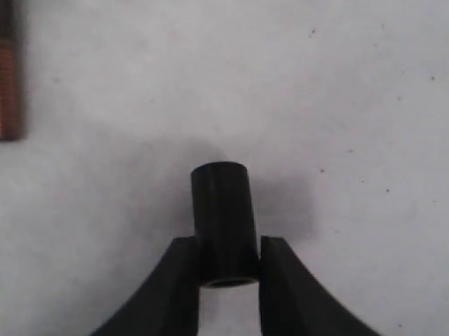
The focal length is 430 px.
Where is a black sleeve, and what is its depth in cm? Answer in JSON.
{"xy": [223, 217], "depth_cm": 11.5}
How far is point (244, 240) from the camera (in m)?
0.115
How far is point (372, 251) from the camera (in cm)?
16.3
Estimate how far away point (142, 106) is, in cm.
14.1
